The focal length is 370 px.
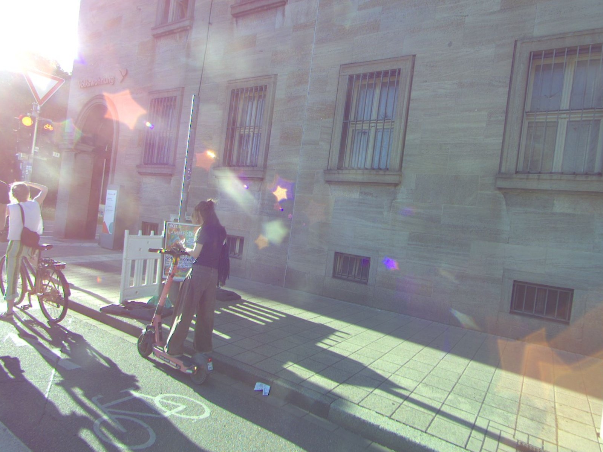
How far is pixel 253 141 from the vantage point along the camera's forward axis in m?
9.22

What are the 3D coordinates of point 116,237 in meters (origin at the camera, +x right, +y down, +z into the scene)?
(-5.66, 0.34, 11.68)

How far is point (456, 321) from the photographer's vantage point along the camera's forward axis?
625 centimetres

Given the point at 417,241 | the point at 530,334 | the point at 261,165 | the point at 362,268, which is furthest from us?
the point at 261,165

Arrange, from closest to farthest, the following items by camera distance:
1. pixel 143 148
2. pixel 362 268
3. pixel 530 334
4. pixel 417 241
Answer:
pixel 530 334
pixel 417 241
pixel 362 268
pixel 143 148

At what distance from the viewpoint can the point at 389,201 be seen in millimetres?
7163

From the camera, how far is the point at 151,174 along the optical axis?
37.1 feet

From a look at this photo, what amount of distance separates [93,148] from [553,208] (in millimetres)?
14848

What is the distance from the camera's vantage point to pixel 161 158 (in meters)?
11.6

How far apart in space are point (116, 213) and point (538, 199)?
1103cm

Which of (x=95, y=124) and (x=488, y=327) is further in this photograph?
(x=95, y=124)

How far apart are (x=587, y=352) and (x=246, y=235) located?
694 centimetres

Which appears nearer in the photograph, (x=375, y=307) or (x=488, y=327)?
(x=488, y=327)

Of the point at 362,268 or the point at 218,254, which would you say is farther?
the point at 362,268

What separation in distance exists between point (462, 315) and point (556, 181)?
253 centimetres

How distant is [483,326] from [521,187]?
7.51ft

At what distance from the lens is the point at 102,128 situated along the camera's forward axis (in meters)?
14.9

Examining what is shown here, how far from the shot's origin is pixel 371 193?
7.38 m

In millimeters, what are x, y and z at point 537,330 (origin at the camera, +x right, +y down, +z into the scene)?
(3702, 1576, 5627)

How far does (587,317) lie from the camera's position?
17.4 feet

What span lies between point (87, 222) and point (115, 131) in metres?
4.24

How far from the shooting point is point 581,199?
546cm

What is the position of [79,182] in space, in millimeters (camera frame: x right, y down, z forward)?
(-8227, -1546, 14246)
